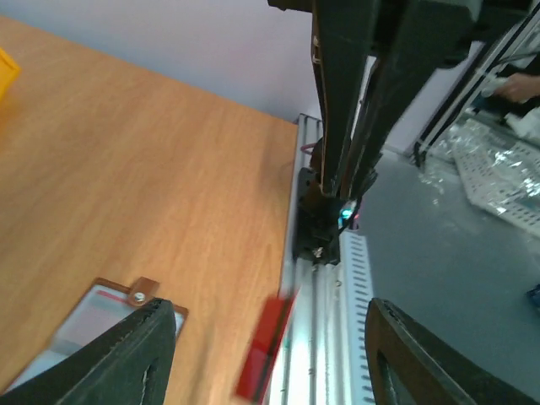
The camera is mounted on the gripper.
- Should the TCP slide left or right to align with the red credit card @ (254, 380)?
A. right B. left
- B
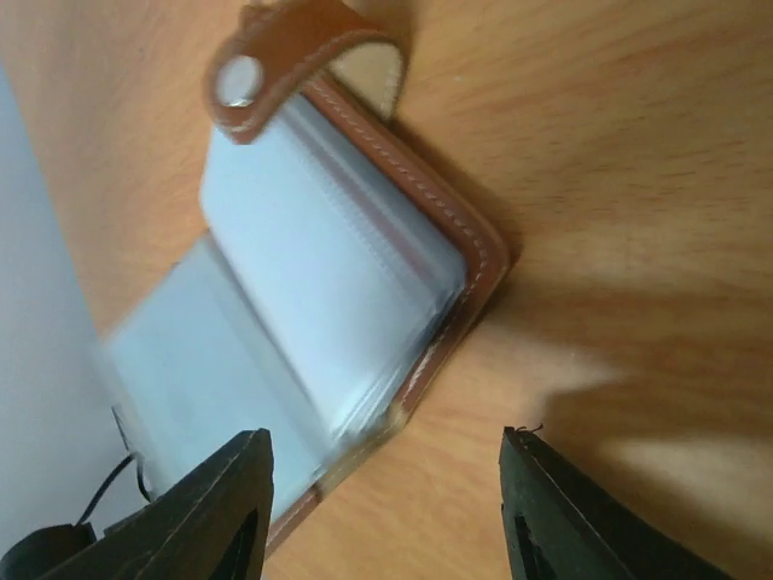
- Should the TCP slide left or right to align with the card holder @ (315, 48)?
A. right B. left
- B
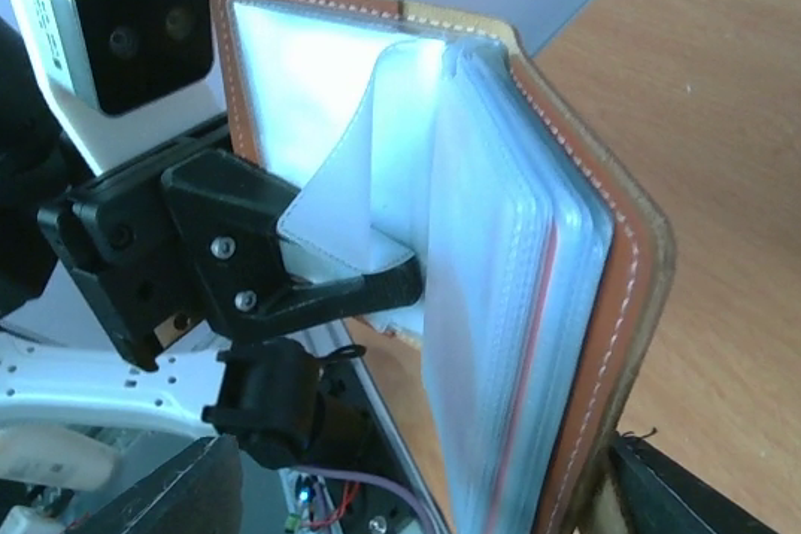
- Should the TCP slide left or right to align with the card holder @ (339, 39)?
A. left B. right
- A
